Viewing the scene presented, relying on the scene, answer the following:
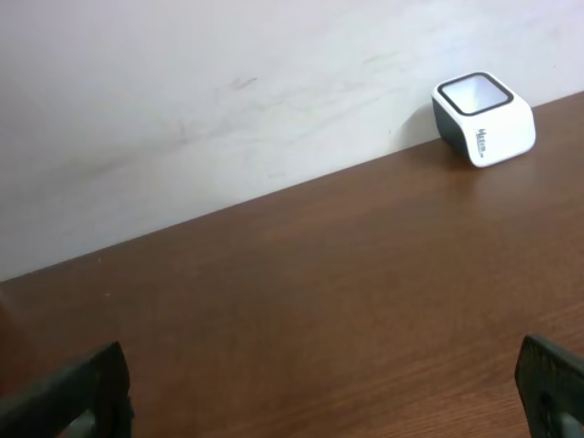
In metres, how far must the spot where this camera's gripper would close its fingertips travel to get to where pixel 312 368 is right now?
0.232

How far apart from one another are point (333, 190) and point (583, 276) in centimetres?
33.6

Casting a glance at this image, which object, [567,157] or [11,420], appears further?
[567,157]

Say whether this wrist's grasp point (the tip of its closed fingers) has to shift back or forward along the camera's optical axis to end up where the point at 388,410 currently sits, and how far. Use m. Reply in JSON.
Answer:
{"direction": "forward", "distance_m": 0.163}

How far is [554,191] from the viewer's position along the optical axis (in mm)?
393

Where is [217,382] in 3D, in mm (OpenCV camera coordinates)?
(-62, 137, 335)

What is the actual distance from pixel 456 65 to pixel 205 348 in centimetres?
50.4

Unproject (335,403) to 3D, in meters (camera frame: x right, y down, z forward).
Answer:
(0.031, 0.131, 0.277)

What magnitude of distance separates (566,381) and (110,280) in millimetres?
582

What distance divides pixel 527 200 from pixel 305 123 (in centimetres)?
32.4

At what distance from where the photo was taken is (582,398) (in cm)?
6.8

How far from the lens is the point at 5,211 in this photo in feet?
2.114

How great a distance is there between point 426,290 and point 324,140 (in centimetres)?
33.0

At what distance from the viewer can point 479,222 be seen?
0.392 m

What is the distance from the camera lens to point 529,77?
566 mm

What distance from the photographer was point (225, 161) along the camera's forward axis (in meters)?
0.617

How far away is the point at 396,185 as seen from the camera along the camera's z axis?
520mm

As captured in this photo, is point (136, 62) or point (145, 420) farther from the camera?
point (136, 62)

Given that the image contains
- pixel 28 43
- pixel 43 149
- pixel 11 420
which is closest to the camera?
pixel 11 420

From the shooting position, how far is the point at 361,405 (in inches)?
10.54

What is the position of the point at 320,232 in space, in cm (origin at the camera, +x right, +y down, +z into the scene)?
(3.6, 1.7, 48.2)

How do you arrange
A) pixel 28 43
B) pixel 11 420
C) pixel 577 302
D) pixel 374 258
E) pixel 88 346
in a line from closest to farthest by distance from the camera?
pixel 11 420, pixel 577 302, pixel 374 258, pixel 88 346, pixel 28 43

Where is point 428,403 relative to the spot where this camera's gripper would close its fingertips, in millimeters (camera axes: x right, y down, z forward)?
(83, 87, 157)

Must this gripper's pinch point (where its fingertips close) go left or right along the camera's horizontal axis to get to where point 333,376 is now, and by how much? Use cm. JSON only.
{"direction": "right", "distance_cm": 2.5}

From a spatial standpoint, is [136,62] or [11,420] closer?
[11,420]

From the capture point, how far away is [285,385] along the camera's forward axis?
0.307m

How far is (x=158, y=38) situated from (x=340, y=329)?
441mm
